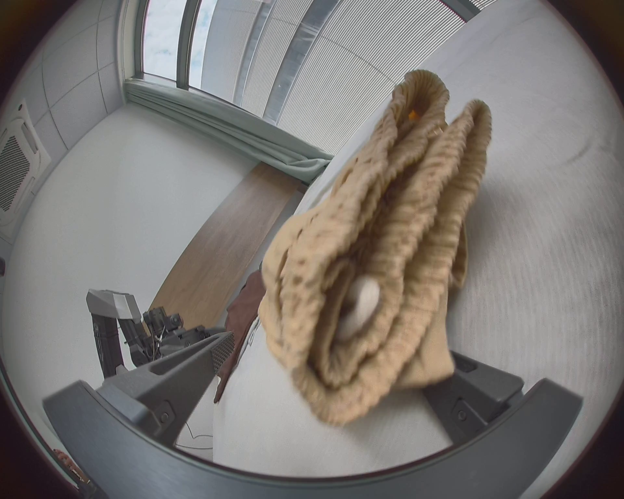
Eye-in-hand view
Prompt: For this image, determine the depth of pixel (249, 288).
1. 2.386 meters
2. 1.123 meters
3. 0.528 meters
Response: 3. 0.528 meters

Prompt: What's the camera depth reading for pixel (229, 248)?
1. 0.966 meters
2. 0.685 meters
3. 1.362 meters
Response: 1. 0.966 meters

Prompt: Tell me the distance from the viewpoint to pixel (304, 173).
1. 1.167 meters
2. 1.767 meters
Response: 1. 1.167 meters

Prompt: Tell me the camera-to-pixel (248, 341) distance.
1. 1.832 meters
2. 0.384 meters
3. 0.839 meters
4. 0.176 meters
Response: 2. 0.384 meters

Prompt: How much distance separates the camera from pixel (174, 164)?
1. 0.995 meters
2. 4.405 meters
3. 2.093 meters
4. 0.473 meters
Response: 1. 0.995 meters

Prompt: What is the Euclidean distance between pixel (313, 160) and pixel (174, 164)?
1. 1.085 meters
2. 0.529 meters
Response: 1. 1.085 meters

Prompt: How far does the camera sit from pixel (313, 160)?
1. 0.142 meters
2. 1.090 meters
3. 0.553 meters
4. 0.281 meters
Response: 2. 1.090 meters

